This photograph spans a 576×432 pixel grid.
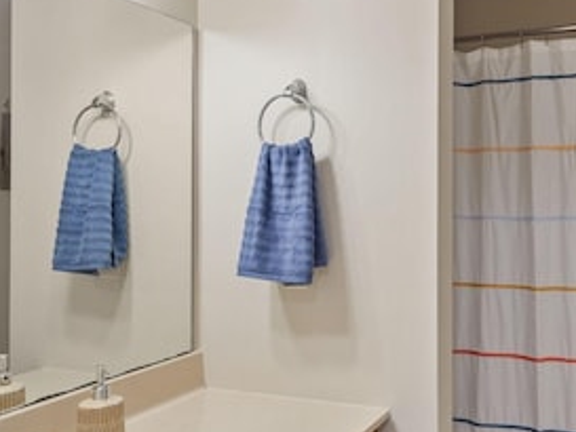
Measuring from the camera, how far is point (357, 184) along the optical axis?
154 centimetres

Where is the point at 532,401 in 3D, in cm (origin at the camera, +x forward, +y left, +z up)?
(243, -103, -79)

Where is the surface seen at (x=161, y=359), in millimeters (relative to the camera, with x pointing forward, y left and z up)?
(1693, 306, -369)

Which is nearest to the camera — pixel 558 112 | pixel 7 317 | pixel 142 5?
pixel 7 317

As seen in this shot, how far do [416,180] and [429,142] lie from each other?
97mm

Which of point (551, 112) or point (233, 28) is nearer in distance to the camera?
point (233, 28)

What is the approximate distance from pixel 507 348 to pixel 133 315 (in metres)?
1.57

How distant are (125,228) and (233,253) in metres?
0.27

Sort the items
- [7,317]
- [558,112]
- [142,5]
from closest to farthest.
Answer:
[7,317] < [142,5] < [558,112]

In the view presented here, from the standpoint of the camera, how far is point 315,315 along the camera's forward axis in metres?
1.60

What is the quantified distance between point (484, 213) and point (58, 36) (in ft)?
5.70

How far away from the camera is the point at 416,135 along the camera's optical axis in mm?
1452

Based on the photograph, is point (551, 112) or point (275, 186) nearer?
point (275, 186)

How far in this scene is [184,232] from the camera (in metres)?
1.75

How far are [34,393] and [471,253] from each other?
1.75 metres

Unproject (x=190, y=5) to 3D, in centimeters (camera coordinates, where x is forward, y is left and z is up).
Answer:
(178, 25, 58)

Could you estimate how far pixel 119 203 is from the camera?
1.64 m

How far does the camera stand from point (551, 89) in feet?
7.79

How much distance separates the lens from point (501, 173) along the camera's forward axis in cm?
250

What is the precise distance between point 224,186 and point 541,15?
77.1 inches

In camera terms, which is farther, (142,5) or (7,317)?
(142,5)

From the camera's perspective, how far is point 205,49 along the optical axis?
70.0 inches

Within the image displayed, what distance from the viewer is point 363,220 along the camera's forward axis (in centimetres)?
153
